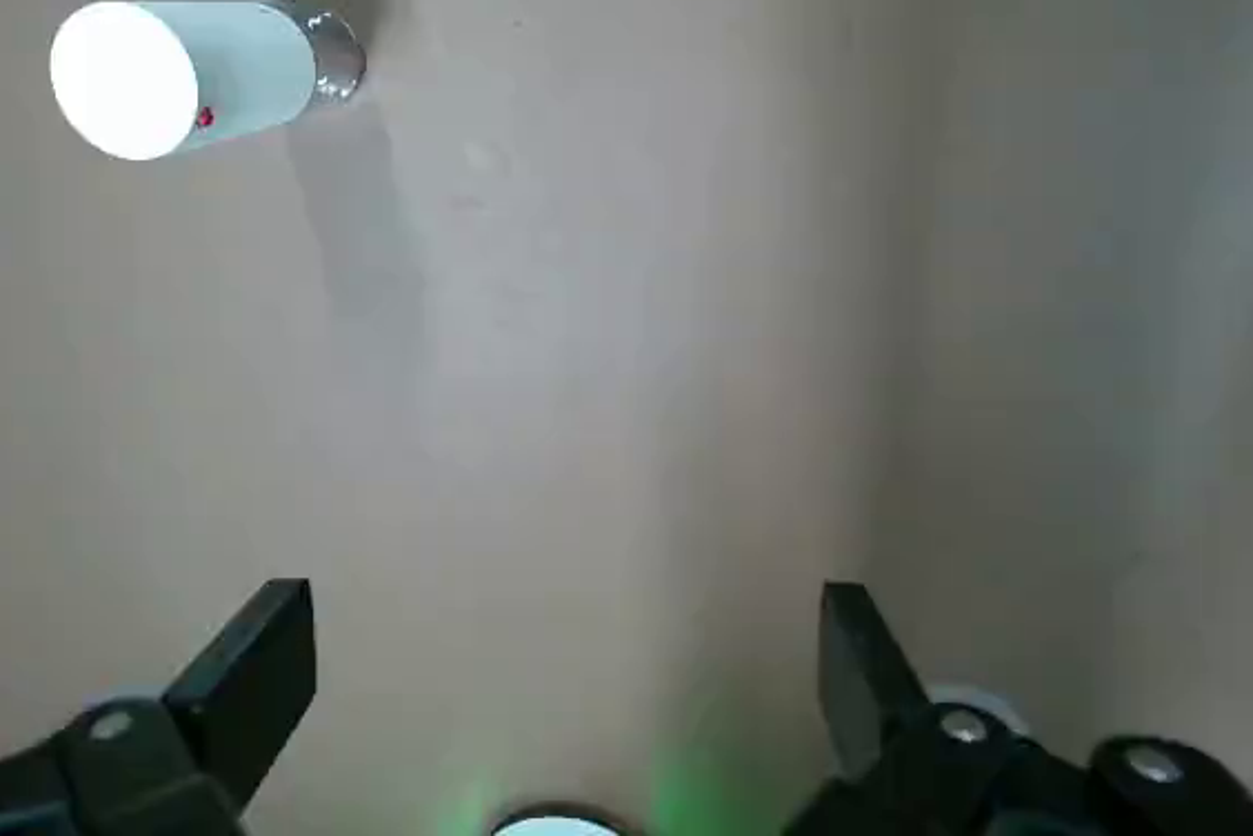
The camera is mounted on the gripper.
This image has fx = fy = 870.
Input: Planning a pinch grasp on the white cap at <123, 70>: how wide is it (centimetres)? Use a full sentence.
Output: The white cap at <123, 70> has a width of 5.7 centimetres.
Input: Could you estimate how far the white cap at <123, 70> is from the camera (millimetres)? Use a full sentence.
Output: From the lens, the white cap at <123, 70> is about 328 millimetres away.
